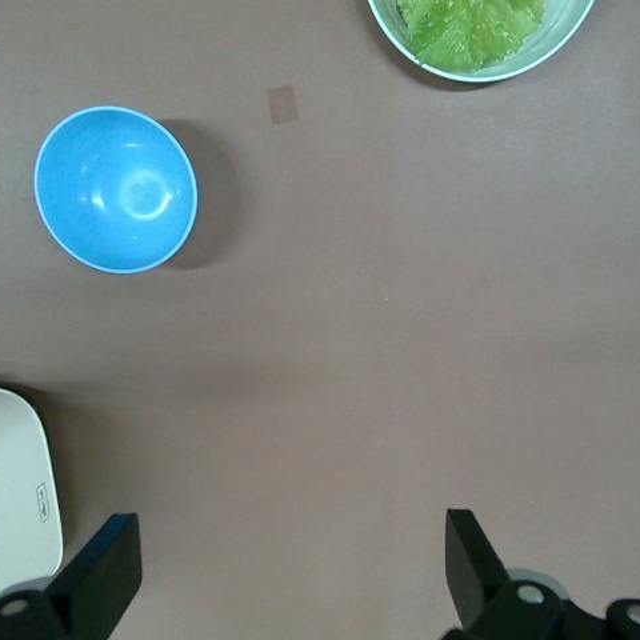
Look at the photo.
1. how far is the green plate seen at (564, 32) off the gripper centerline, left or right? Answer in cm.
20.2 right
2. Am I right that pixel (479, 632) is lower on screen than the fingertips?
yes
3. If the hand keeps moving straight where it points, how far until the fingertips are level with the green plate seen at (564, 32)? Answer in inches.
10.9
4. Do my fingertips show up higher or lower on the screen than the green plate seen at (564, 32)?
lower
